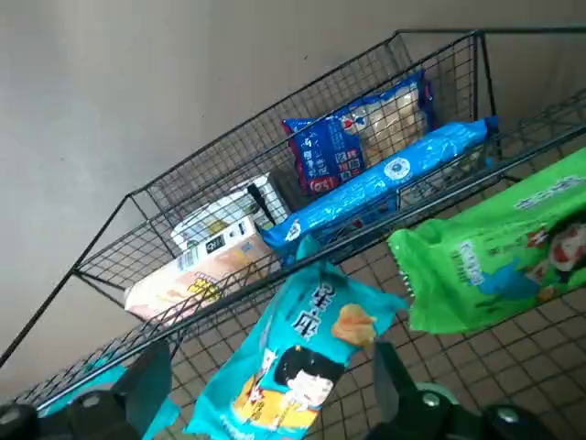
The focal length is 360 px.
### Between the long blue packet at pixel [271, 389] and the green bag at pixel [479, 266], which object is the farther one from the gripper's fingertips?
The green bag.

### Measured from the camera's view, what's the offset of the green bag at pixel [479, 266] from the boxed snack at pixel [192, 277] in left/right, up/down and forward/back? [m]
Right by 0.170 m, up by 0.037 m, back by 0.207 m.

